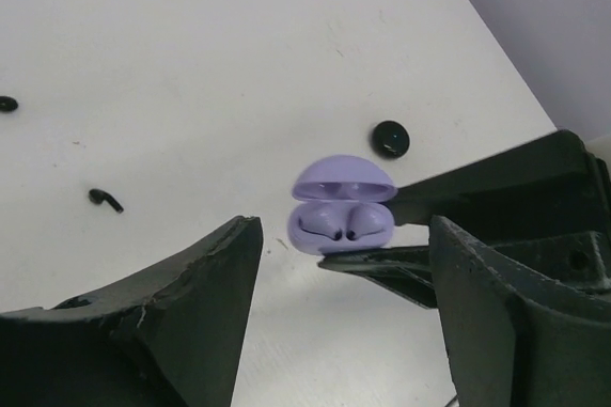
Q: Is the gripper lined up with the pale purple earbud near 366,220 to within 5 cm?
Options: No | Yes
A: Yes
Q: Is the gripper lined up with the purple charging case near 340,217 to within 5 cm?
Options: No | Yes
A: Yes
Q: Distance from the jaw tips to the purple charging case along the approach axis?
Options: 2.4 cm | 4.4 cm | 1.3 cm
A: 2.4 cm
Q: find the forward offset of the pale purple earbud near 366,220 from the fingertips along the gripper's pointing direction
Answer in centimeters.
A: 2.3 cm
